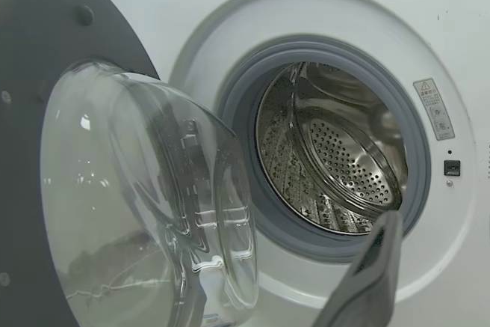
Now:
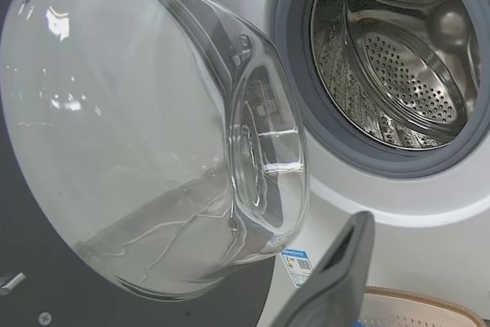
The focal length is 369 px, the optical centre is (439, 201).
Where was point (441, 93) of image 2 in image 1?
[379, 178]
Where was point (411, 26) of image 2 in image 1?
[354, 117]
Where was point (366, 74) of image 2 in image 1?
[308, 155]
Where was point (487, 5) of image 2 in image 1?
[414, 123]
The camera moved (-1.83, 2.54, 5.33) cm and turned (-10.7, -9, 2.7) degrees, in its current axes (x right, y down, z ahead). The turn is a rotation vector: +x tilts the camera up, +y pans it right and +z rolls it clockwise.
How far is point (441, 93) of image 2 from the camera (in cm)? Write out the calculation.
Same point in image 1: (379, 178)
Lens distortion: small
Without the rotation = (379, 178) rotated by (10.7, 9, -2.7) degrees = (434, 109)
Disparity in y = 109 - 93 = 16 px
Pixels from centre = 109 - 201 = -92 px
Depth = (focal length * move down - pixels from centre * move ahead) / disparity = (369 * 2.54 - (-92) * 5.33) / 16 = (937.26 - (-490.36)) / 16 = 1427.62 / 16 = 89.2 cm
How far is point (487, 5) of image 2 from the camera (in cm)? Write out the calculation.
Same point in image 1: (414, 123)
Lens distortion: small
Without the rotation = (414, 123) rotated by (10.7, 9, -2.7) degrees = (467, 47)
Disparity in y = 47 - 5 = 42 px
Pixels from centre = 47 - 201 = -154 px
Depth = (focal length * move down - pixels from centre * move ahead) / disparity = (369 * 2.54 - (-154) * 5.33) / 42 = (937.26 - (-820.82)) / 42 = 1758.08 / 42 = 41.9 cm
